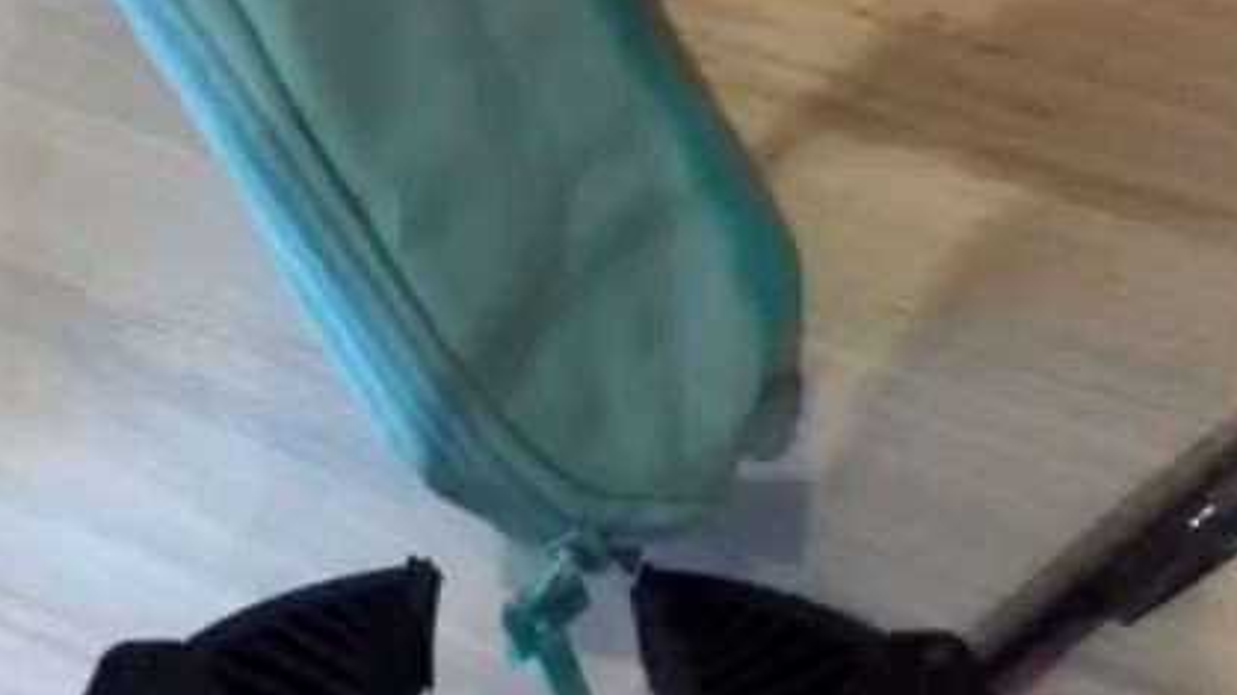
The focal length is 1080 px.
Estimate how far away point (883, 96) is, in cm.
21.6
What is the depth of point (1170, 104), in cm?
20.0
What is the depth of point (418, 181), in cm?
16.6
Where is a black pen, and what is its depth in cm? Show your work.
Position in the image: (1179, 536)
Edges: (1130, 491), (1198, 581)
Size in the image = sqrt((1198 - 1130)**2 + (581 - 491)**2) = 113 px
True size ~ 2.1 cm
Distance from the camera = focal length * true size / size in the image = 1080 * 2.1 / 113 = 20.1 cm
